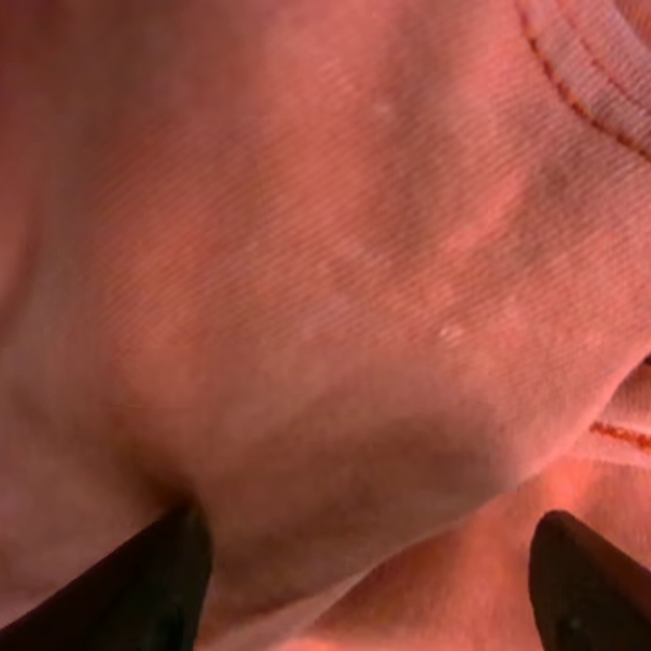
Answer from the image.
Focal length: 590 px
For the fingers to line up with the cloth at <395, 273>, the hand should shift 0.004 meters right.
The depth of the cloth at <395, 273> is 0.075 meters.
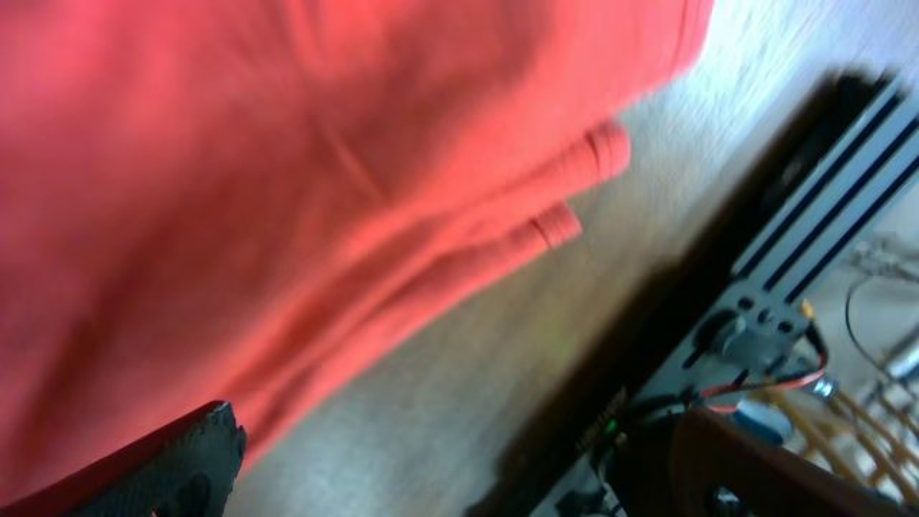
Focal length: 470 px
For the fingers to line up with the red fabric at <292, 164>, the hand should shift 0.060 meters left.
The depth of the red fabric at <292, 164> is 0.169 meters.
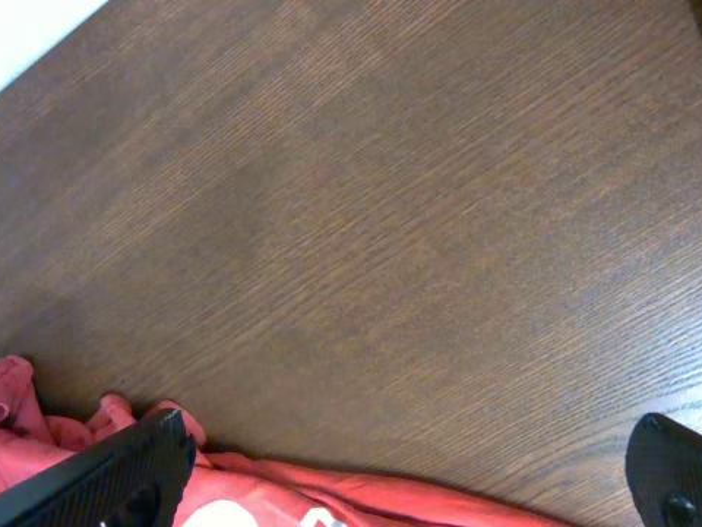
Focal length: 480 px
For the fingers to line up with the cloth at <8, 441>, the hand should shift 0.244 meters left.
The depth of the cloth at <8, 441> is 0.285 meters.
